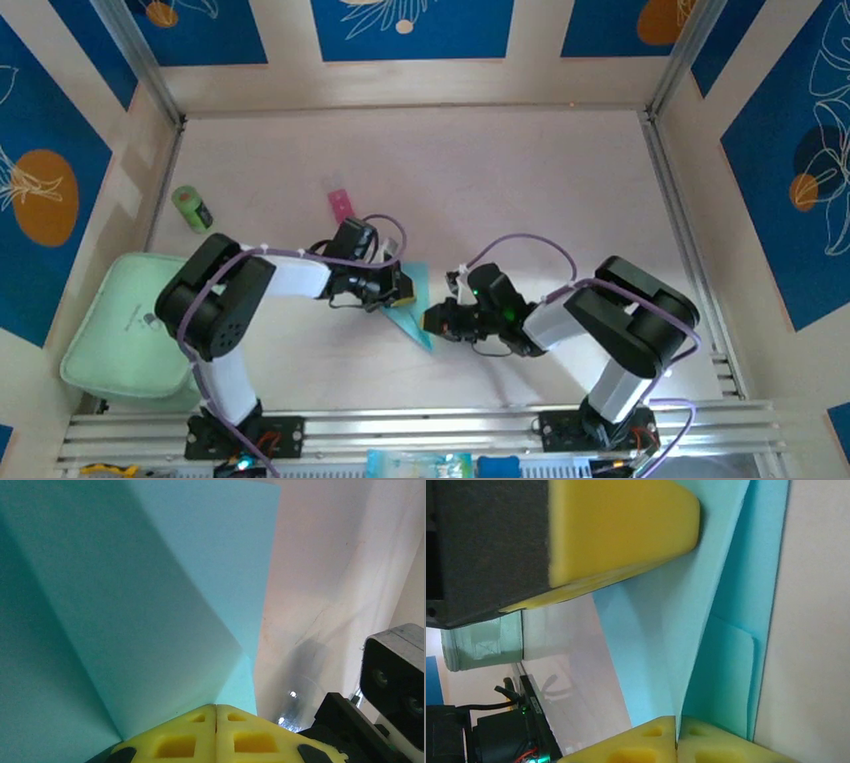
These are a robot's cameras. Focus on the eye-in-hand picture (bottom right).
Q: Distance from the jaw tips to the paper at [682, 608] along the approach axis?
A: The paper at [682, 608]: 20 millimetres.
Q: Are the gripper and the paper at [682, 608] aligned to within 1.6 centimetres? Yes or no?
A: no
